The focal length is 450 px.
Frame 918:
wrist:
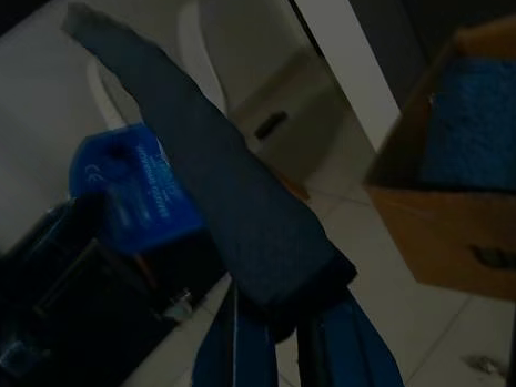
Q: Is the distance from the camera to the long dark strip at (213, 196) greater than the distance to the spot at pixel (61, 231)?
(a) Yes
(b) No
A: (b) No
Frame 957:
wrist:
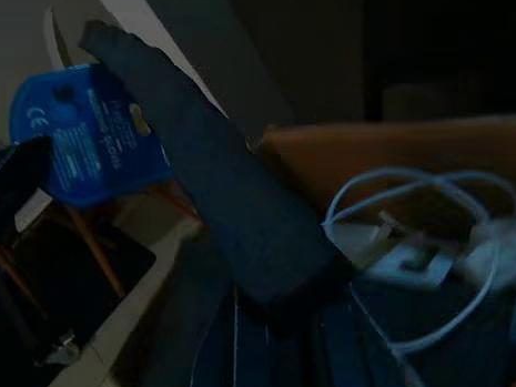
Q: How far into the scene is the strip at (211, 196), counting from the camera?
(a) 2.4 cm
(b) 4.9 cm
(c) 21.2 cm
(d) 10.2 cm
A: (d) 10.2 cm
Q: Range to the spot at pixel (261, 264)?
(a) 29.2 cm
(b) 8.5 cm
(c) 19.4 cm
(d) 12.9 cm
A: (b) 8.5 cm
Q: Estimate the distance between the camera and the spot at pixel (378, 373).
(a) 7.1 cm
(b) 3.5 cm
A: (a) 7.1 cm
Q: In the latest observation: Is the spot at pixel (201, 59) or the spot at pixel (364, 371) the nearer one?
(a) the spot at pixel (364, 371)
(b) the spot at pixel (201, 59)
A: (a) the spot at pixel (364, 371)
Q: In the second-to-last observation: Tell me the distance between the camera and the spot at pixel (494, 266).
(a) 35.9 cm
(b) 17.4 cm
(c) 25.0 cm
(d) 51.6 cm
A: (d) 51.6 cm
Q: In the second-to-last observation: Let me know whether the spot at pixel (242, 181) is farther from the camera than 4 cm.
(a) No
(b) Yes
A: (b) Yes
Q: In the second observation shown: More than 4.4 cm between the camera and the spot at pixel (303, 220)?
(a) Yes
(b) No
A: (a) Yes
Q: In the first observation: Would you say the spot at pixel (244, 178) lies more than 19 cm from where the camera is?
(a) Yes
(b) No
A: (b) No
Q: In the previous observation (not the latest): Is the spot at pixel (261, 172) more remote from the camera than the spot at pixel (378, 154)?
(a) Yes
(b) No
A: (b) No
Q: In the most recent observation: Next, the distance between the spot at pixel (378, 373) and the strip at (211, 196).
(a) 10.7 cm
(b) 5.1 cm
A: (b) 5.1 cm
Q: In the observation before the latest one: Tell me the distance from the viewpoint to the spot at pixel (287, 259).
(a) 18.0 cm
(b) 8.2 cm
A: (b) 8.2 cm
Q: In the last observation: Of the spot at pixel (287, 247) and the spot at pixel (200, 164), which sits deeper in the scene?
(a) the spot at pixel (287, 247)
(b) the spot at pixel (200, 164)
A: (b) the spot at pixel (200, 164)
